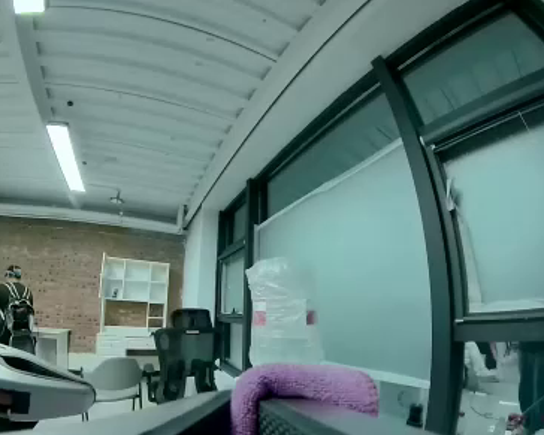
**Question:** How far from the camera would you say the spot at x=284, y=235 is (meters)? Answer in JSON.
**Answer:** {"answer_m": 1.92}

**Question:** hey which is further back, the spot at x=345, y=181 or the spot at x=265, y=229
Answer in JSON.
**Answer:** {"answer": "spot at x=265, y=229"}

**Question:** Along the viewing direction, how far away is the spot at x=215, y=414 (meters)? Answer in JSON.
**Answer:** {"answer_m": 0.07}

**Question:** I need the actual distance from the spot at x=265, y=229 to the spot at x=242, y=361, not the on-screen one. [meters] Answer in JSON.
**Answer:** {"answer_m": 1.33}

**Question:** How much farther into the scene does the spot at x=224, y=211 lie than the spot at x=142, y=88 (meters)? Answer in JSON.
**Answer:** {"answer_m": 1.56}

**Question:** So how far is the spot at x=142, y=88 from the spot at x=284, y=235 (meters)? Answer in JSON.
**Answer:** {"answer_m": 1.71}

**Question:** Could you estimate how far the spot at x=242, y=361 is from the camera (meters)? Answer in JSON.
**Answer:** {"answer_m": 1.89}

**Question:** I'd like to know the distance between the spot at x=215, y=414 and the spot at x=345, y=181. [meters] Answer in JSON.
**Answer:** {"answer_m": 1.51}

